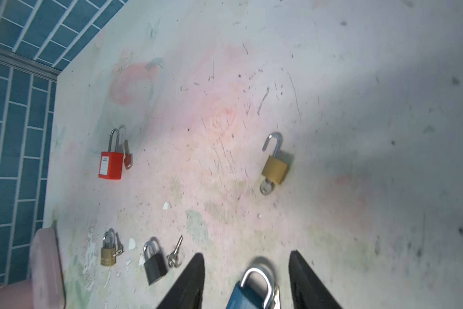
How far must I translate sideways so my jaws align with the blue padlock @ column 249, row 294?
0.6 cm right.
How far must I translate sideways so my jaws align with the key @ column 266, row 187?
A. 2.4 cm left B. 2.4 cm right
B
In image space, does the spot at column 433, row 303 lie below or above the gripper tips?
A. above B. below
B
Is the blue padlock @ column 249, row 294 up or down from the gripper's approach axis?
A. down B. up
A
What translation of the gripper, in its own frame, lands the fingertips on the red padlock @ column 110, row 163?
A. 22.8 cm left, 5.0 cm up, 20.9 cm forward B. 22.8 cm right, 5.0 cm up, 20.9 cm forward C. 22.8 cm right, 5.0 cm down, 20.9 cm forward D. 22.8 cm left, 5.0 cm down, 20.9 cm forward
D
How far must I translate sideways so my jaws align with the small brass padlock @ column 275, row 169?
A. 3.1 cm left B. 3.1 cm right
B
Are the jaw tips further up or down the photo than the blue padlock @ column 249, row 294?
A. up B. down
A
